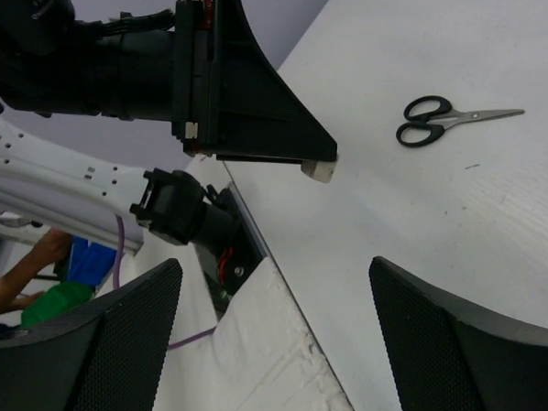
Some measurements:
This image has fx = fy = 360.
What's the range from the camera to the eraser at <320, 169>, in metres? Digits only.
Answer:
0.224
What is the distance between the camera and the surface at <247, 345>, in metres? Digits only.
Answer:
0.428
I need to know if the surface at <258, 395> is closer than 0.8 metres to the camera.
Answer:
Yep.
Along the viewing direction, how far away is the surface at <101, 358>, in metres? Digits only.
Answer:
0.084
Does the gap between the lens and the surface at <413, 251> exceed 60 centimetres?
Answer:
Nope.
